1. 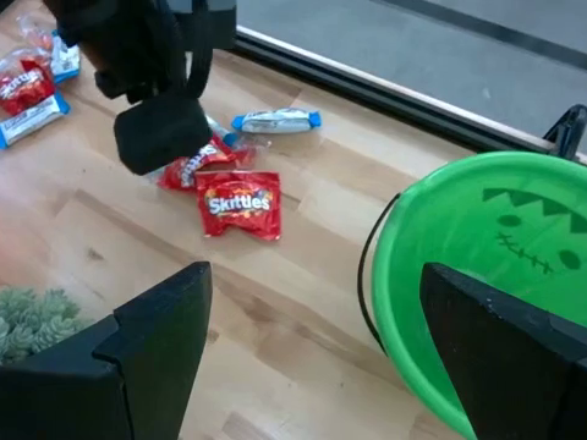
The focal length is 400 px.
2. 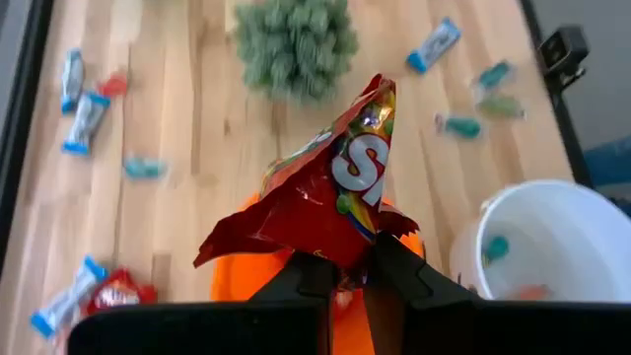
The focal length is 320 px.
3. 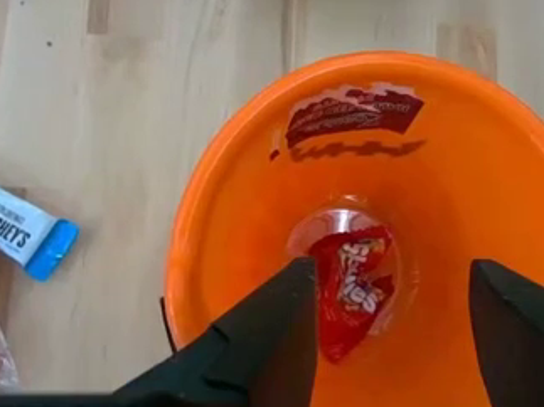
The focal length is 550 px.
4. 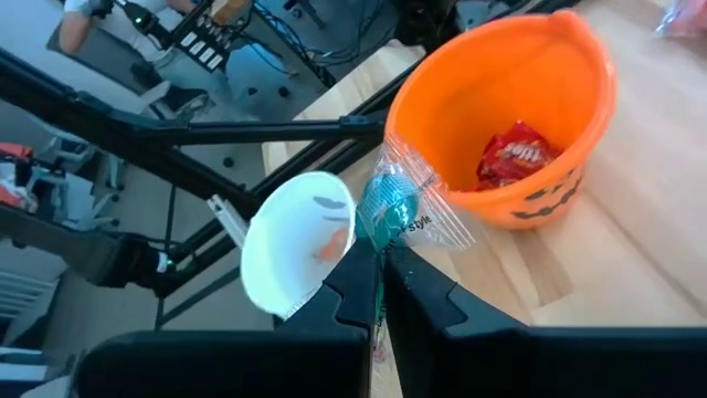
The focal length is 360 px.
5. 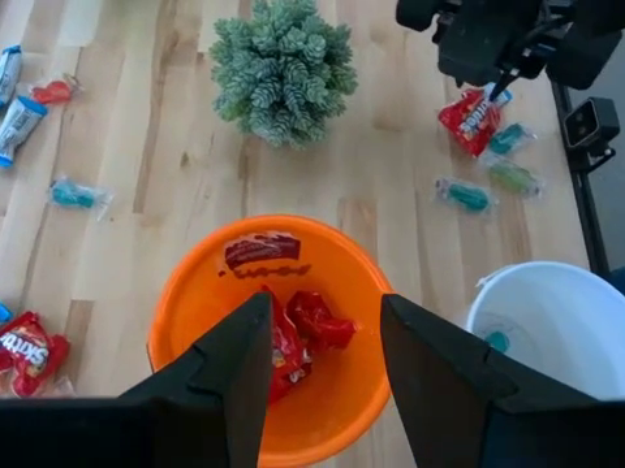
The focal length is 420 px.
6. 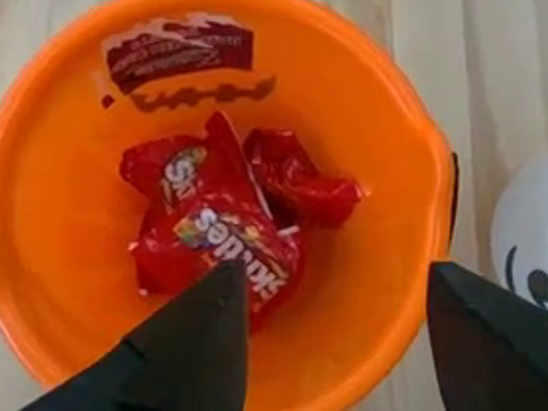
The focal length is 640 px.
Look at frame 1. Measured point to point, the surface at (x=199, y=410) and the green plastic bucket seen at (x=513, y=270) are 28.2 centimeters apart.
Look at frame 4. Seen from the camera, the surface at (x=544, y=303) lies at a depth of 30.8 centimeters.
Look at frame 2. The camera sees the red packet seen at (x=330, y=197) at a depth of 8.7 centimeters.
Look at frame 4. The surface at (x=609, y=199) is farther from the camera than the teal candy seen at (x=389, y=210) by 20.9 centimeters.
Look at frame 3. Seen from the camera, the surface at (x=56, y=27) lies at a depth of 33.8 centimeters.
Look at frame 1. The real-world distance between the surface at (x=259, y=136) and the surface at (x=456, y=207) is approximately 22.3 centimeters.
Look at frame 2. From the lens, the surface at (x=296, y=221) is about 8.5 centimeters away.
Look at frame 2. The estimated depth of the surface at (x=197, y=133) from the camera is 43.3 centimeters.
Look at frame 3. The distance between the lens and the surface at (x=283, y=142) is 24.3 centimeters.
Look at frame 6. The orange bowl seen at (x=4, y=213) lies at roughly 22.4 centimeters from the camera.
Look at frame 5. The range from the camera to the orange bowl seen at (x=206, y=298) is 33.2 centimeters.
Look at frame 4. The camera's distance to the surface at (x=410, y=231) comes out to 10.2 centimeters.
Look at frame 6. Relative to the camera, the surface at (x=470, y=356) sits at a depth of 8.7 centimeters.
